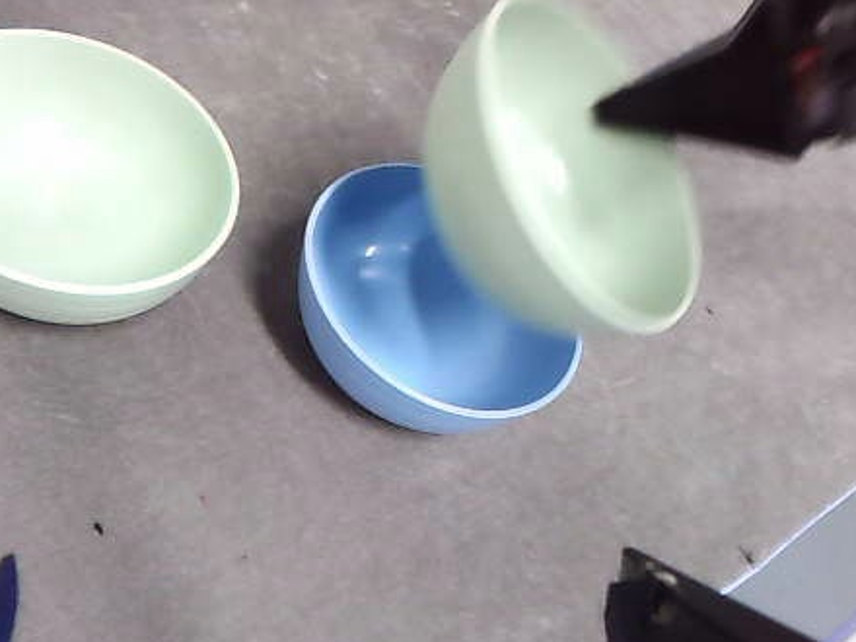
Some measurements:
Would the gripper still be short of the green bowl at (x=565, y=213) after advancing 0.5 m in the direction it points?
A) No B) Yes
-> A) No
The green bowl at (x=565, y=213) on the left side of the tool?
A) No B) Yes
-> A) No
